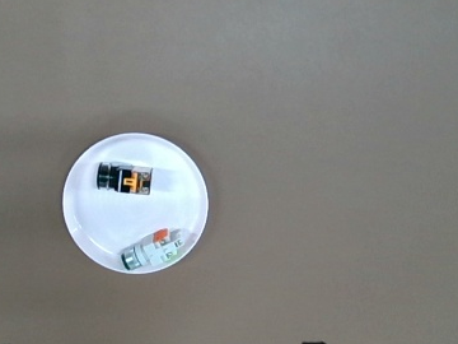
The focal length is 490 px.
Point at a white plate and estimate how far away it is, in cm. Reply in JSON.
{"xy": [104, 219], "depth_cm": 64.5}
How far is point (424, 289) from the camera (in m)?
0.678
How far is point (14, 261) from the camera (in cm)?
65.6
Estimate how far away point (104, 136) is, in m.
0.627
